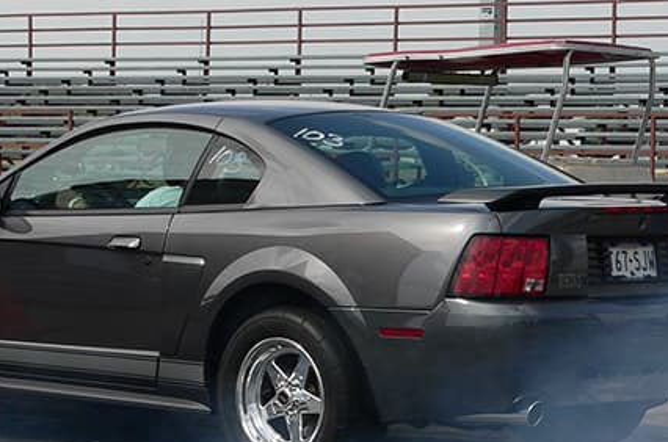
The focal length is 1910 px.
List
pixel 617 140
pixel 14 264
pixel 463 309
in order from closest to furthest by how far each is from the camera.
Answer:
pixel 463 309
pixel 14 264
pixel 617 140

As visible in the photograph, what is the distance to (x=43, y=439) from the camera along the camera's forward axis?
847cm

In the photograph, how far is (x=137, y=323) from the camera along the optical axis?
309 inches

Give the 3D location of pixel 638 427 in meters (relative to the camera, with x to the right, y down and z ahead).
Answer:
(1.42, 0.96, 9.01)

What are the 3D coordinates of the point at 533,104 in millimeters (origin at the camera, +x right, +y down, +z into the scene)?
(3189, -1865, 30877)

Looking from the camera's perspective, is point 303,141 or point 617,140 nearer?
point 303,141

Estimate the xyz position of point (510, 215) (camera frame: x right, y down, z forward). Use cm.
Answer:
(65, -2, 710)

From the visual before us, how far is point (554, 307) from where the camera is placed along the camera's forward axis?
23.1 feet

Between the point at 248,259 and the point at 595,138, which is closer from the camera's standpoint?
the point at 248,259

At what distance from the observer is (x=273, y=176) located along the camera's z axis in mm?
7677

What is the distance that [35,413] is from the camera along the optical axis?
9296mm

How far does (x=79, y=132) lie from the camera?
8367 mm

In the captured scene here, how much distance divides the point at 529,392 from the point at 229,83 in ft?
88.4

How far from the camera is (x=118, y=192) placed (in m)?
8.14

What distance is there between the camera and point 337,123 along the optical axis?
7.97 meters

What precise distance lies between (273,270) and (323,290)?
0.25m

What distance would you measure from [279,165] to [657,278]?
154 centimetres

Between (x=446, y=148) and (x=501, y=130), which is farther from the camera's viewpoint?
(x=501, y=130)

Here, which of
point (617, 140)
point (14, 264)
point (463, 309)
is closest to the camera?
point (463, 309)

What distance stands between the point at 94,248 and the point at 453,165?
1537 millimetres

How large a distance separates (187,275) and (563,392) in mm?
1630

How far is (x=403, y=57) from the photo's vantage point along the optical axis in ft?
50.3

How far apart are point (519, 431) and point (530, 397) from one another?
133 centimetres
